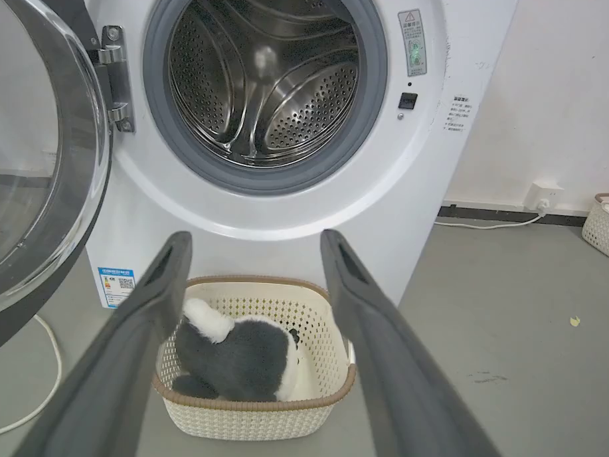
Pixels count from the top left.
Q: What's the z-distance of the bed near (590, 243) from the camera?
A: Can't see any bed
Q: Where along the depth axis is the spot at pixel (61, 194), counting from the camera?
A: About 32 centimeters
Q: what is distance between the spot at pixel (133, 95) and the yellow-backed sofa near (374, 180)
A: Not found
